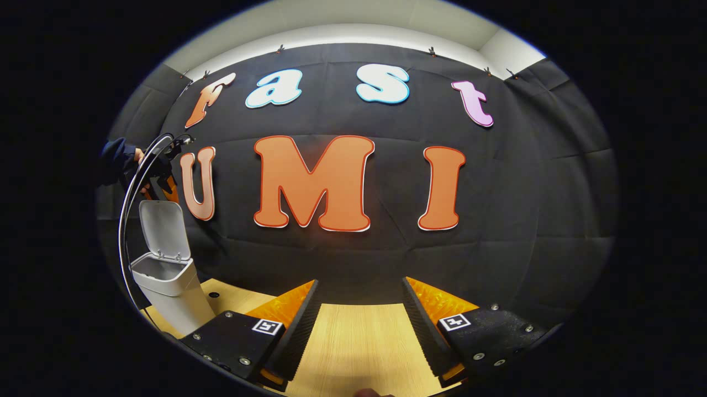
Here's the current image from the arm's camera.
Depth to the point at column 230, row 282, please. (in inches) 22.7 in
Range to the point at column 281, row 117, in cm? 46.6 cm
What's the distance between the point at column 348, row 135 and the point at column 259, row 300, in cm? 77.9 cm
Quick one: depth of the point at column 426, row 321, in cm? 7.1 cm
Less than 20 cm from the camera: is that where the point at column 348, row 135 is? nope
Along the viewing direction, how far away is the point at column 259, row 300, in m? 0.548 m
